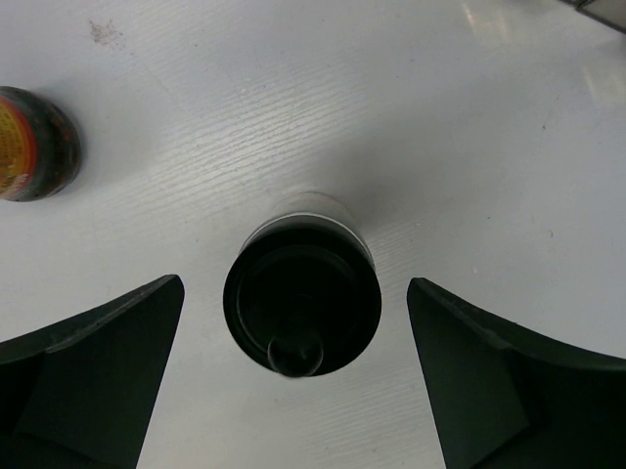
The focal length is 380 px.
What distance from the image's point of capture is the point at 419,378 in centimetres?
27.0

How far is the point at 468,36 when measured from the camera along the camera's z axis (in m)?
0.22

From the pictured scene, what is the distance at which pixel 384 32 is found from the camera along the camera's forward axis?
8.73 inches

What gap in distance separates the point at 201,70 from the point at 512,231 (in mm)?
219

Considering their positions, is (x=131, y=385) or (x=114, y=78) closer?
(x=131, y=385)

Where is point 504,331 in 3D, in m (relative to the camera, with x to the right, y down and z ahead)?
(0.046, 0.022, 0.090)

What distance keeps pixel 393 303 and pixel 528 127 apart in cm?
13.8

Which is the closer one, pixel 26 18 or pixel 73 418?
pixel 73 418

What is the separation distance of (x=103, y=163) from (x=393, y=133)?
18.3cm

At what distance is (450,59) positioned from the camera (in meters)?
0.22

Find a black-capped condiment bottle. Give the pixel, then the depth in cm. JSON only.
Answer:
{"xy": [301, 298], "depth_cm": 13.6}

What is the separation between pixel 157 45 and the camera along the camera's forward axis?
0.739 ft

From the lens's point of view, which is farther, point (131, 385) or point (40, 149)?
point (40, 149)

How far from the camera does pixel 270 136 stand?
0.773 feet

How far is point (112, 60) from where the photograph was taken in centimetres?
22.7

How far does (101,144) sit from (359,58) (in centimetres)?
16.8

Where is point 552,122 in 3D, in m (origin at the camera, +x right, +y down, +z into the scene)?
(0.149, -0.072, 0.231)

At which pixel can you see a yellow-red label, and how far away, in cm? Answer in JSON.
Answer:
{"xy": [30, 145], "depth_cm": 19.6}

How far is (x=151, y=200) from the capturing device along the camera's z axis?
24.5cm
